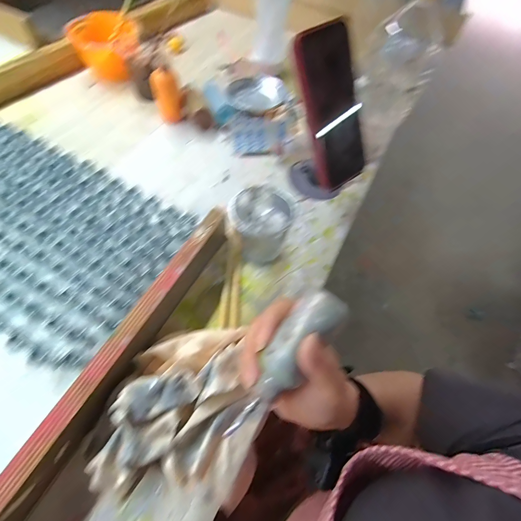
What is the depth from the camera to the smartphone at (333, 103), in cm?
33.6
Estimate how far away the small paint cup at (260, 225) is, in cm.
32.1
